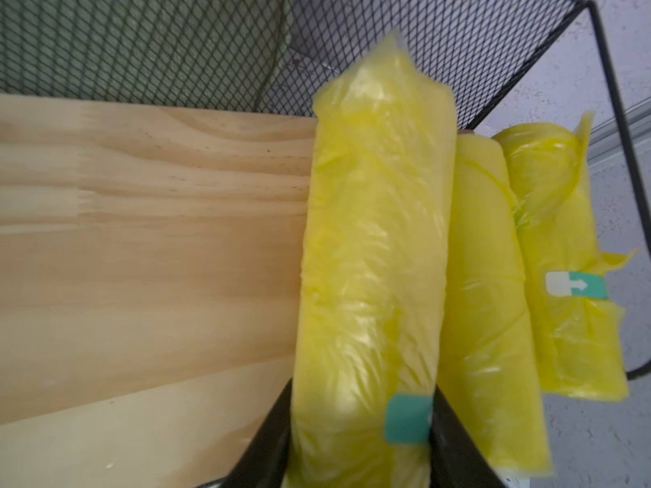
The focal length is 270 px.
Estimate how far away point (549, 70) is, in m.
0.37
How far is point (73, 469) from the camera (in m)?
0.09
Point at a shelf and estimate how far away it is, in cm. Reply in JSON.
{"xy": [142, 233], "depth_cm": 11.4}
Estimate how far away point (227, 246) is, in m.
0.12
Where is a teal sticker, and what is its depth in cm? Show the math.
Location: (576, 286)
Endpoints: (546, 282), (606, 286)
Size in the image = √((606 - 546)² + (286 - 282)²) = 60 px
Physical size ≈ 2.7 cm
Distance from the camera = focal length · physical size / size in the image = 270 · 2.7 / 60 = 12.2 cm
